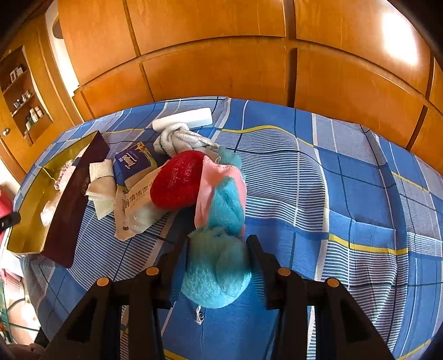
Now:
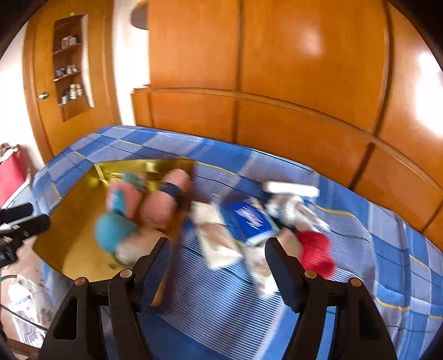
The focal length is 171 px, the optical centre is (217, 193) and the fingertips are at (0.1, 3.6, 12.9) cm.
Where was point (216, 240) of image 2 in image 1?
[95, 189]
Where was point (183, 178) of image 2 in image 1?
[86, 148]
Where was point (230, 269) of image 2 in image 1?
[111, 215]
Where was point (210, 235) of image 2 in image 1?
[91, 186]
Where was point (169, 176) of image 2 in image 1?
[80, 152]
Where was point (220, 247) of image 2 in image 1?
[95, 194]
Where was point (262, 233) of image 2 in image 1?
[138, 171]
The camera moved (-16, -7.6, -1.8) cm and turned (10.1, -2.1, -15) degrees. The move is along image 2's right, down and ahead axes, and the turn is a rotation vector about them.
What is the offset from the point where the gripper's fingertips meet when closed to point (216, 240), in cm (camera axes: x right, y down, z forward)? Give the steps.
Match in image 1: (95, 189)
Lens distortion: too large to triangulate
Depth by eye ≈ 22.1 cm
Right of the camera = (x − centre x) × depth / focal length = (216 − 217) × 22.1 / 171 = -0.1 cm
Down from the camera = (y − centre y) × depth / focal length = (240 − 193) × 22.1 / 171 = 6.1 cm
Offset = (right, down, depth) − fingertips = (-0.1, 6.1, 22.1) − (0.1, 3.6, 12.9) = (-0.2, 2.5, 9.2) cm
Would closing now pinch that exact spot? no
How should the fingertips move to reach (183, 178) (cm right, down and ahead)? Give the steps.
Match in image 1: (86, 148)
Lens distortion: too large to triangulate
Depth by eye ≈ 31.0 cm
Right of the camera = (x − centre x) × depth / focal length = (183 − 217) × 31.0 / 171 = -6.2 cm
Down from the camera = (y − centre y) × depth / focal length = (178 − 193) × 31.0 / 171 = -2.7 cm
Offset = (right, down, depth) − fingertips = (-6.2, -2.7, 31.0) − (0.1, 3.6, 12.9) = (-6.3, -6.3, 18.1) cm
Would closing now pinch that exact spot? no
